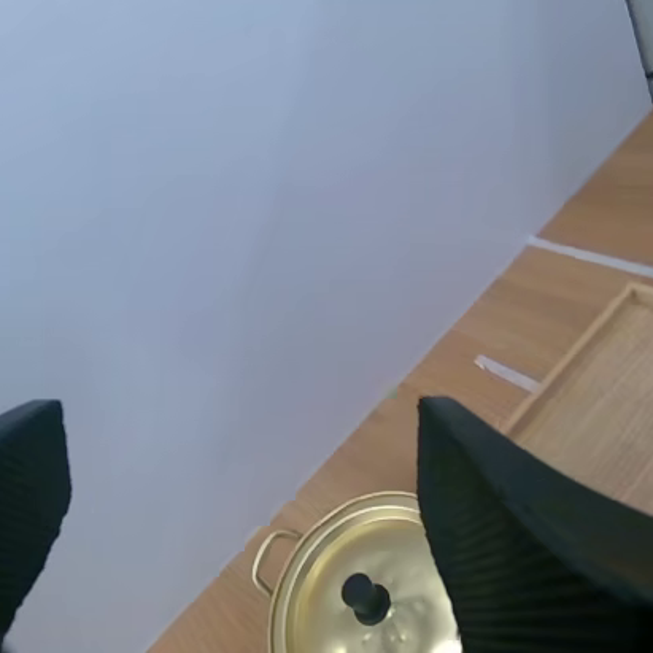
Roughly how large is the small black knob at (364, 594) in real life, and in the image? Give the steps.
Physical span ≈ 3.4 cm
Opposite edges: (350, 575), (382, 619)
Apparent span = √((382 − 350)² + (619 − 575)²) = 54 px
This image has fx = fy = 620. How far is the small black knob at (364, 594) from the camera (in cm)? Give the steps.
Distance from the camera = focal length × physical span ÷ apparent span = 620 × 3.4 ÷ 54 = 39.0 cm
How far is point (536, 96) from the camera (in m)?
0.663
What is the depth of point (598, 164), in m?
0.750
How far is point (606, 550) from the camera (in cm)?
6.1
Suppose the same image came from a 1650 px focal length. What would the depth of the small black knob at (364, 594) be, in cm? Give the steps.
Distance from the camera = focal length × physical span ÷ apparent span = 1650 × 3.4 ÷ 54 = 103.9 cm
